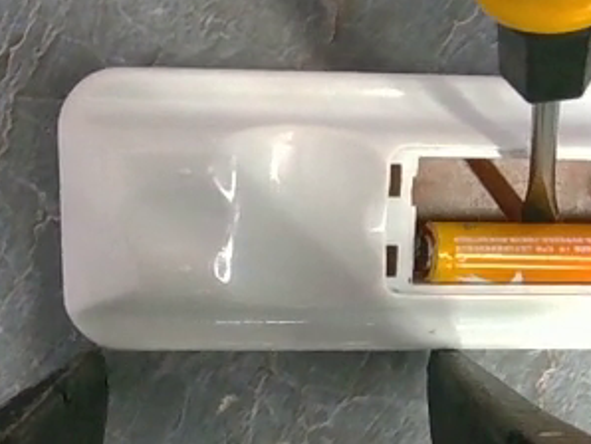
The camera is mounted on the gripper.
1. How far would I have to move to get from the surface at (x=486, y=306) to the surface at (x=310, y=296) in a straight line?
Roughly 0.031 meters.
2. Which lies at the greater depth: the surface at (x=538, y=50) or the white remote @ (x=286, y=221)?
The white remote @ (x=286, y=221).
3. How far back from the lens is the surface at (x=361, y=252)?
Roughly 0.137 meters.
